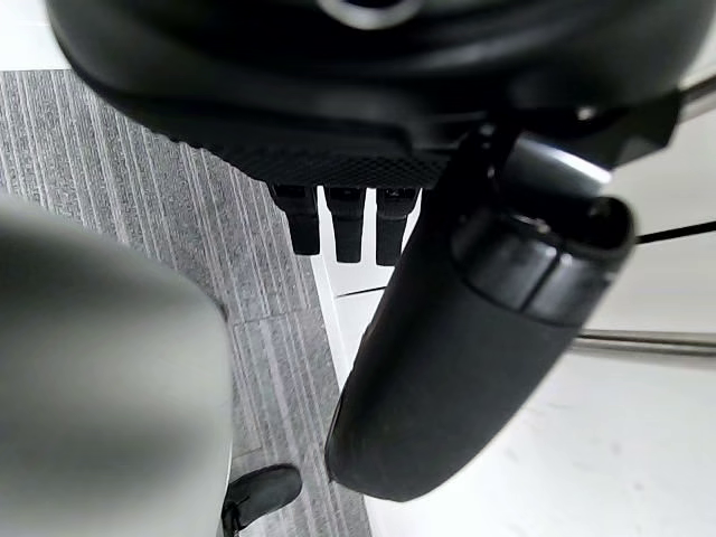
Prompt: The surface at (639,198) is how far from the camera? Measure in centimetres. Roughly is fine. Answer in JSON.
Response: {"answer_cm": 11}

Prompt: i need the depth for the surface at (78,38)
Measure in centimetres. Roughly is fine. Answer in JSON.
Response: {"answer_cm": 4}

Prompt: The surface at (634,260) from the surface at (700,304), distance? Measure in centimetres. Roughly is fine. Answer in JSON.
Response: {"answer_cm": 2}

